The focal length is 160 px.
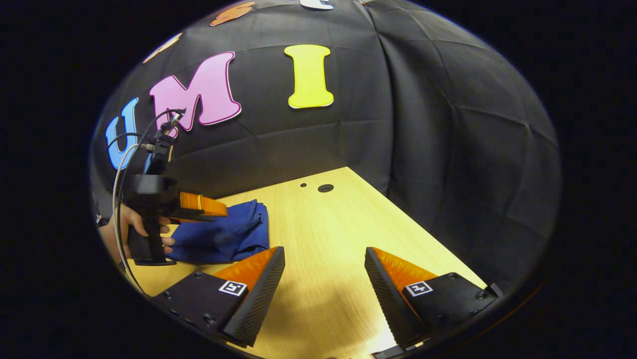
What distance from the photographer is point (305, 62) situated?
0.40 metres

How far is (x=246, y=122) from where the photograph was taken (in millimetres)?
466

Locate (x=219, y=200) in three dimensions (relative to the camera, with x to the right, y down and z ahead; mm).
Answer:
(-433, 82, 592)

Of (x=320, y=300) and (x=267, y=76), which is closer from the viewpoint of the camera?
(x=320, y=300)

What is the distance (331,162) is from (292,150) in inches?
7.17

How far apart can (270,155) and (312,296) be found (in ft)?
1.73

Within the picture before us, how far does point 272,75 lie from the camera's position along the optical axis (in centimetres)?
39.8

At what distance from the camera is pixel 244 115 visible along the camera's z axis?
452 millimetres

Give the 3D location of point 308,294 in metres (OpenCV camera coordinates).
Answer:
(-0.020, 0.220, 0.214)

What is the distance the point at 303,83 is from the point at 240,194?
21.71 inches

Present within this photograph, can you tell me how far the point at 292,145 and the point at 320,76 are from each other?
320mm

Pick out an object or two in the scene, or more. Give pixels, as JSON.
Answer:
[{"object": "jeans", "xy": [224, 234]}]

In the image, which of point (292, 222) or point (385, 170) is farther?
point (385, 170)

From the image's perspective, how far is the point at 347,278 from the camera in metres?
0.24

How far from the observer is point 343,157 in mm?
687

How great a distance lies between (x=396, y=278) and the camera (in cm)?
8.2

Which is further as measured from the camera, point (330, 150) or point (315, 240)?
point (330, 150)

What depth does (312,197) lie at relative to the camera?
51.8 centimetres
